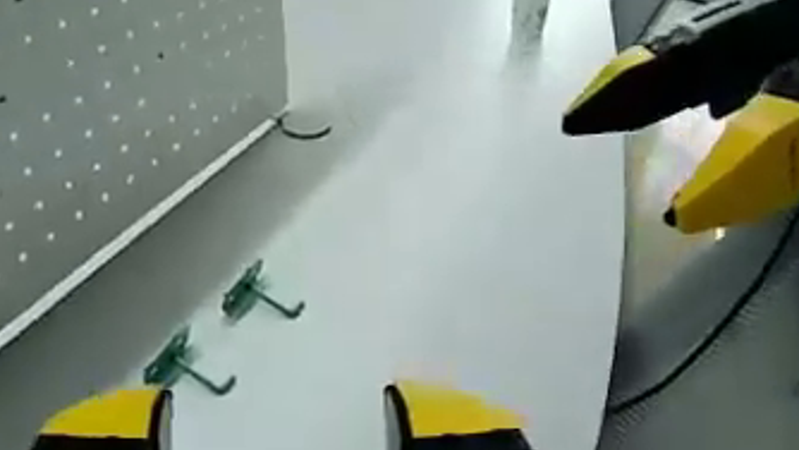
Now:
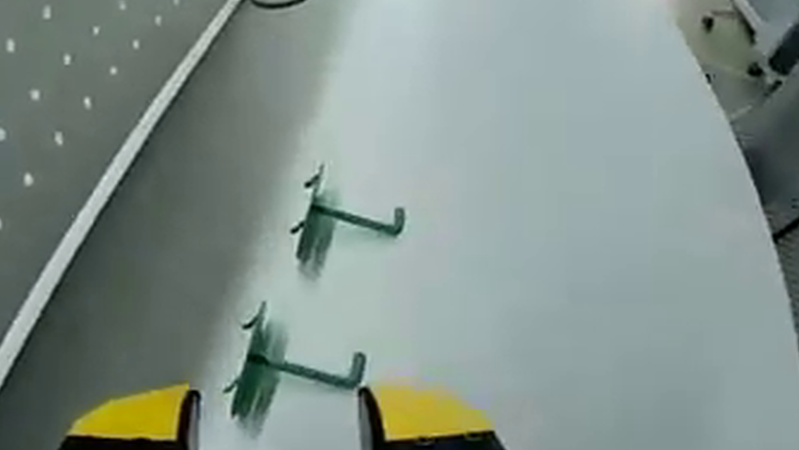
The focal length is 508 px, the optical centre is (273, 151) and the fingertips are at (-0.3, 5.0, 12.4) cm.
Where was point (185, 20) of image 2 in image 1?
[220, 133]
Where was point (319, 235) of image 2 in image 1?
[244, 303]
